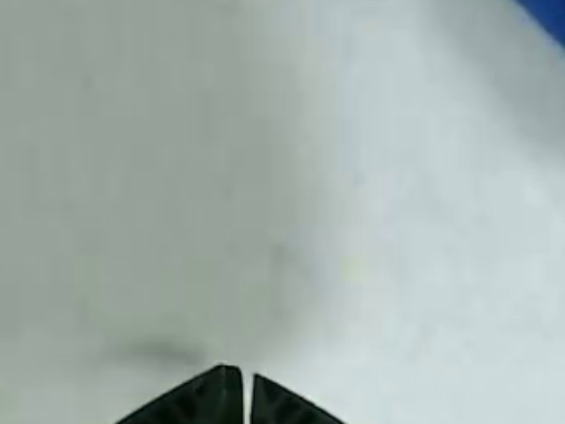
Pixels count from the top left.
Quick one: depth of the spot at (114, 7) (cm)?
Looks like 12.4 cm.
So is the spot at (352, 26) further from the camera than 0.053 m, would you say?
yep
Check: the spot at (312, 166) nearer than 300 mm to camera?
yep
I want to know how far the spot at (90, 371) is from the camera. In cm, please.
About 13.0 cm from the camera.
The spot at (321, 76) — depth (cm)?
Roughly 13.0 cm.
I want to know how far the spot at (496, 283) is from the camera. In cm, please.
It's about 13.8 cm away.
